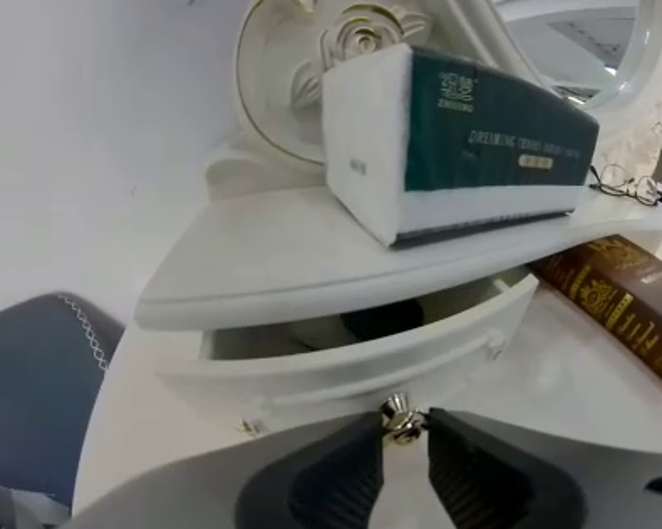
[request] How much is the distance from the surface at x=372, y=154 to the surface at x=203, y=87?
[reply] Around 17.5cm.
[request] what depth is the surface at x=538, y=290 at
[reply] 20.3cm.
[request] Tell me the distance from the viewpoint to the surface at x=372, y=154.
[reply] Approximately 9.9cm.
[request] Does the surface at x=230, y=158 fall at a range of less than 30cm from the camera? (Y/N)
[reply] Y
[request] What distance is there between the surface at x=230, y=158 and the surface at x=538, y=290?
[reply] They're about 30.9cm apart.
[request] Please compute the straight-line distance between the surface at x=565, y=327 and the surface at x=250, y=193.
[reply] Roughly 29.8cm.
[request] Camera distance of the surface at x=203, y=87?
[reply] Its depth is about 18.3cm.
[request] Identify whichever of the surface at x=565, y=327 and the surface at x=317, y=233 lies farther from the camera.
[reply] The surface at x=565, y=327 is more distant.
